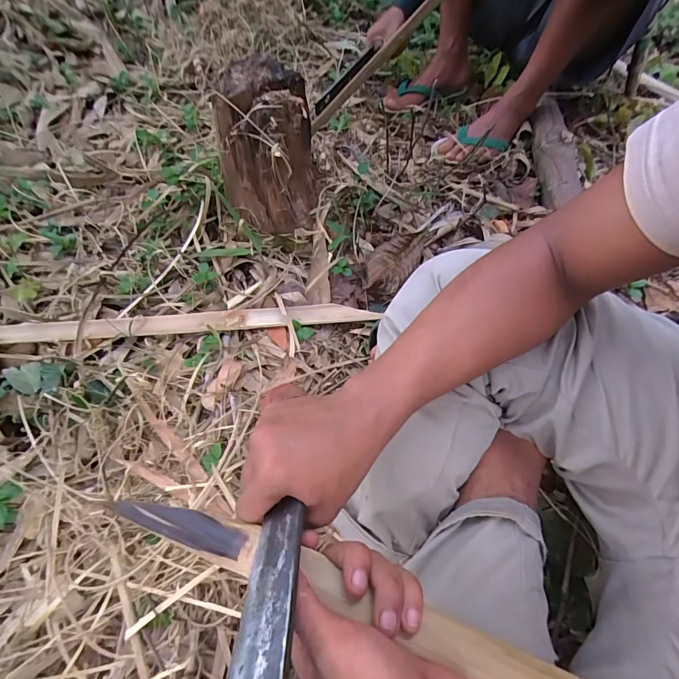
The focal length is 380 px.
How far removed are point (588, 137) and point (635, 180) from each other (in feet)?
2.808

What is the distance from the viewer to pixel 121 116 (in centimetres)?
94.4

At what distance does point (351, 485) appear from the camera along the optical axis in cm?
27.3

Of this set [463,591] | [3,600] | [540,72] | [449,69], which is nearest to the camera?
[463,591]

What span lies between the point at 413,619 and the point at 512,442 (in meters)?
0.224

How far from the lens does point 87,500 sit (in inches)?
18.43

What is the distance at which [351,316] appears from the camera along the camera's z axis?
23.54 inches

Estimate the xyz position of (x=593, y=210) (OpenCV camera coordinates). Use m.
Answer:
(0.194, -0.098, 0.291)

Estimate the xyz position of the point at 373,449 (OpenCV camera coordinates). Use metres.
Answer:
(0.025, 0.080, 0.278)

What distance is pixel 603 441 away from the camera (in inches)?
12.88

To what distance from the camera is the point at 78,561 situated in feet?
1.394

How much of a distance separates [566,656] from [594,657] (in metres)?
0.120

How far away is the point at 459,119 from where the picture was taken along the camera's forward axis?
898mm

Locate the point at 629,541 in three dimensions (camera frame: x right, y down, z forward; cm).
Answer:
(25.2, 17.5, 33.1)

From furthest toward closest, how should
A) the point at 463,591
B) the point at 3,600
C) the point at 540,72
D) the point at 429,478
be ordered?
the point at 540,72 → the point at 3,600 → the point at 429,478 → the point at 463,591

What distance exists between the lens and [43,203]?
0.734 meters

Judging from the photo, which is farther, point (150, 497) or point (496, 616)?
point (150, 497)

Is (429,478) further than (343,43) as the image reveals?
No

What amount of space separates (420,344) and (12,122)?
1.125 metres

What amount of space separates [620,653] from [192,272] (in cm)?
67.1

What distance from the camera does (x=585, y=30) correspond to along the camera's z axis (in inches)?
25.51

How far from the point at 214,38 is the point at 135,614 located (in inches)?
49.46

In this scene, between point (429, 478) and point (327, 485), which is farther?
point (429, 478)
